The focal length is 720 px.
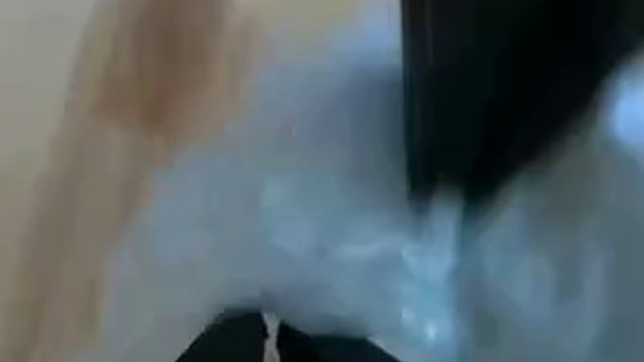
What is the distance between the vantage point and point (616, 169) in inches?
5.28

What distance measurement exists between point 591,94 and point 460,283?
0.116 feet

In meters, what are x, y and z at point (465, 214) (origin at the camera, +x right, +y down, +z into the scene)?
(0.022, 0.005, 0.120)

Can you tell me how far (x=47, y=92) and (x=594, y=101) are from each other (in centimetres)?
15.7

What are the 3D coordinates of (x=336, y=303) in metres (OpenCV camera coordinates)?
(0.002, 0.019, 0.110)

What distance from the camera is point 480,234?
12.3 centimetres

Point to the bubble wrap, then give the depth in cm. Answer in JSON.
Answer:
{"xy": [280, 272], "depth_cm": 11.0}

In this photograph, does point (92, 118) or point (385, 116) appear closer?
point (385, 116)

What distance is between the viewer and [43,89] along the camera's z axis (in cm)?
20.6

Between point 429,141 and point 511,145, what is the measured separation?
12 mm

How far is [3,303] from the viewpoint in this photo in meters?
0.19

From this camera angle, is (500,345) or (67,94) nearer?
(500,345)

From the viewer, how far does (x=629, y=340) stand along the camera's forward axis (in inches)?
4.85

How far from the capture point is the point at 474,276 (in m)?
0.12

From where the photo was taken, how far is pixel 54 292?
0.625 feet

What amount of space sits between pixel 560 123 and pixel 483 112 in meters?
0.01

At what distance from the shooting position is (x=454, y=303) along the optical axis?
0.385 feet
